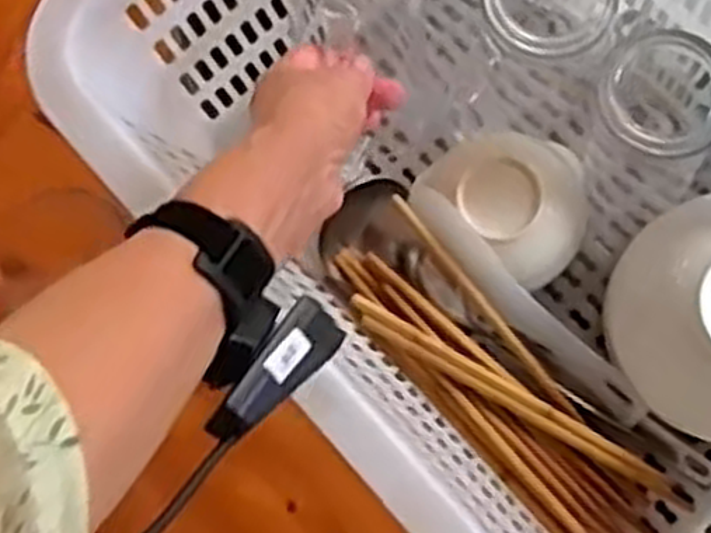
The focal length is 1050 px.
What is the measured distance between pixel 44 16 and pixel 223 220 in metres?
0.214

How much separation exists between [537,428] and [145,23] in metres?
0.344

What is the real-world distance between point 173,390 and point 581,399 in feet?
1.079

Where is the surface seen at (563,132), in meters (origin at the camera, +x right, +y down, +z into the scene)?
(0.145, -0.093, 0.721)

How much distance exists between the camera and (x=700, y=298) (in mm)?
590

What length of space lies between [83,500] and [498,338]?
0.360 metres

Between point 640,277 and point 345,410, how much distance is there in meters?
0.243

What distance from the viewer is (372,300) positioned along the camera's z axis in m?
0.683

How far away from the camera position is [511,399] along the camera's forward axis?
0.653 metres

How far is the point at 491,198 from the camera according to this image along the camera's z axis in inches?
26.09

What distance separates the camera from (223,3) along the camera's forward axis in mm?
675

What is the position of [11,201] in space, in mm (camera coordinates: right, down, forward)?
(-249, -49, 808)

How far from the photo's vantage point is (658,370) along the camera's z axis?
24.78 inches

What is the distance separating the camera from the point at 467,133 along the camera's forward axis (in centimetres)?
70.6

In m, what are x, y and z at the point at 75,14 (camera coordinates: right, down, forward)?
(-0.152, -0.139, 0.597)

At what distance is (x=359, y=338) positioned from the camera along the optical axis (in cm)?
66.4

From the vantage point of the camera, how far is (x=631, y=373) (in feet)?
2.116
